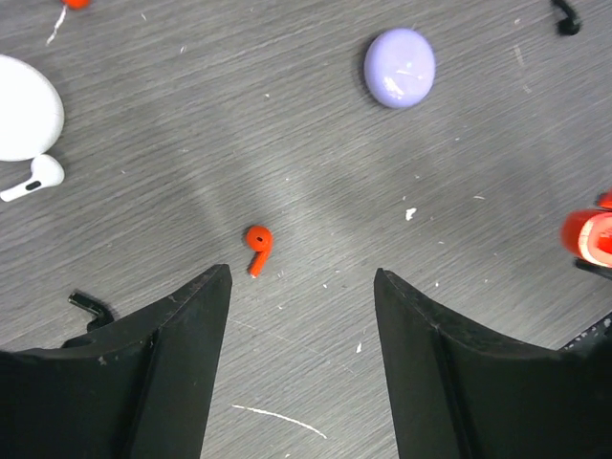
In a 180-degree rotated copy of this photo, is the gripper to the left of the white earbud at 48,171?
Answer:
yes
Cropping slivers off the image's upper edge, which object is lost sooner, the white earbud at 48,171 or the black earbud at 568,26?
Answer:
the black earbud
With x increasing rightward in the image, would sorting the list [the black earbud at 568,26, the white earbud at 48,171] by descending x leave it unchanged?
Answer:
yes
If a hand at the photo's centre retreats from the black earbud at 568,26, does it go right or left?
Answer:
left
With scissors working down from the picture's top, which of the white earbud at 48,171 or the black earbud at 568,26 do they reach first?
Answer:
the black earbud
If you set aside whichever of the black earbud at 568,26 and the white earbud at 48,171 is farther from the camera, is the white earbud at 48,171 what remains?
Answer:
yes
